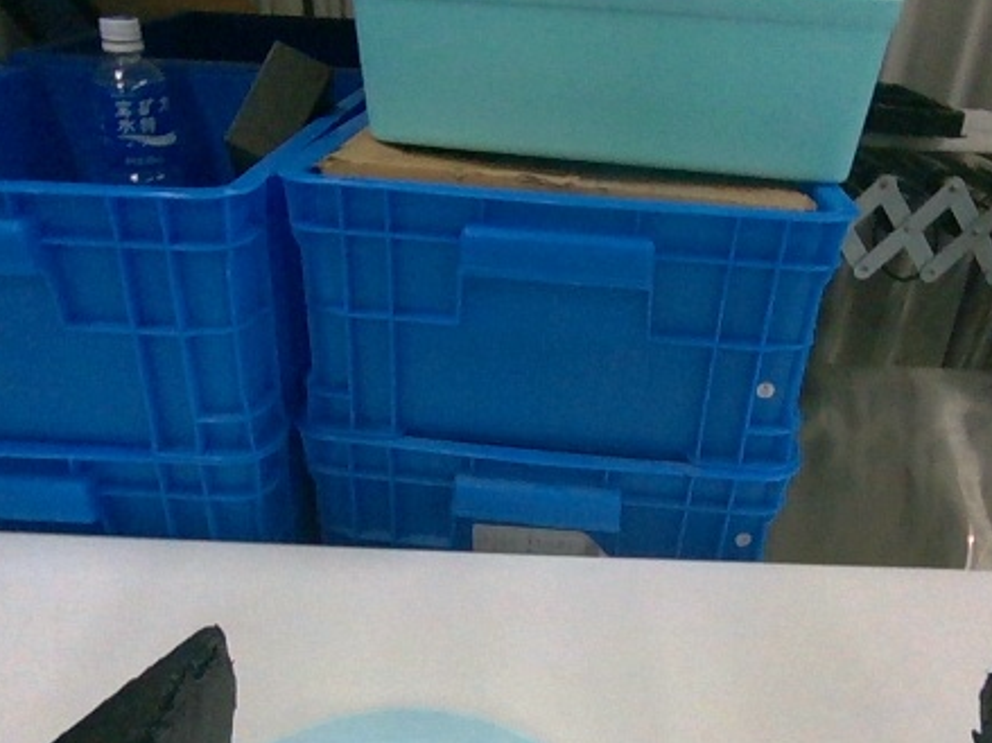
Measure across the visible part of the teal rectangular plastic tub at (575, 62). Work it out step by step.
Physical size ~ 29.4 cm
Edge pixels: (363, 45), (872, 86)
Size in the image = sqrt((872 - 363)**2 + (86 - 45)**2) = 511 px
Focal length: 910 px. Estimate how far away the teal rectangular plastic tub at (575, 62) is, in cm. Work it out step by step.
Depth = focal length * physical size / size in the image = 910 * 29.4 / 511 = 52.4 cm
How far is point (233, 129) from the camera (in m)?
0.619
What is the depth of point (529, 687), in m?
0.451
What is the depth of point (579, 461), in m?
0.546
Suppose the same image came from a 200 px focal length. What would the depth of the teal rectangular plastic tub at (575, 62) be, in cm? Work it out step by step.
Depth = focal length * physical size / size in the image = 200 * 29.4 / 511 = 11.5 cm
